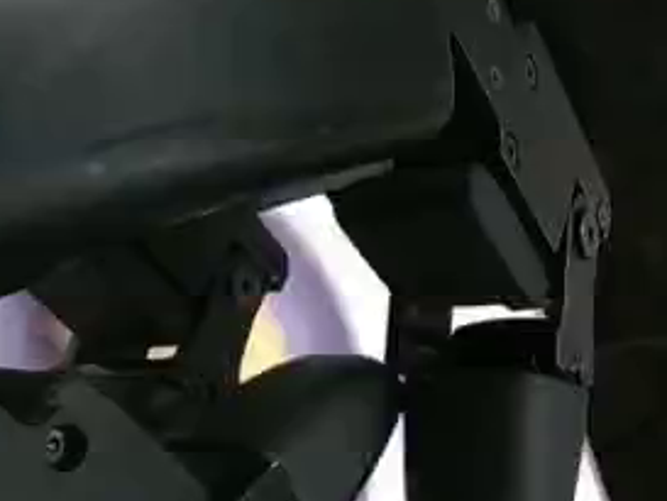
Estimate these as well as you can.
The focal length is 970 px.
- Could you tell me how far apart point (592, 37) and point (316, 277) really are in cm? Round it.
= 56
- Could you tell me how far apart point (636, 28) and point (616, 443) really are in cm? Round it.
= 43
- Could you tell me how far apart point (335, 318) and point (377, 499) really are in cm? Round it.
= 10
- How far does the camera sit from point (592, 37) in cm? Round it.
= 89
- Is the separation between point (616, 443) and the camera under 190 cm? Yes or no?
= yes
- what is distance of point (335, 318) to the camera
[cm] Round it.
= 44
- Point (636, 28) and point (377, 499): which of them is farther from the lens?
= point (636, 28)
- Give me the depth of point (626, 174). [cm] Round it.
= 91
